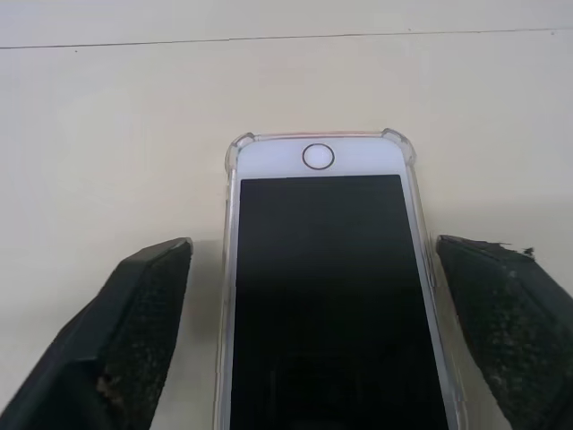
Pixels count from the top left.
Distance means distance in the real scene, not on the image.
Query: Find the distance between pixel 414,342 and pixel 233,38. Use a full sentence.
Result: Pixel 414,342 and pixel 233,38 are 14.8 cm apart.
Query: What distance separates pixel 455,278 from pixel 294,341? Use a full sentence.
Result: As the crow flies, pixel 455,278 to pixel 294,341 is 4.3 cm.
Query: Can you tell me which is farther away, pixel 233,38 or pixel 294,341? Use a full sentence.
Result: As for pixel 233,38 and pixel 294,341, the farther away is pixel 233,38.
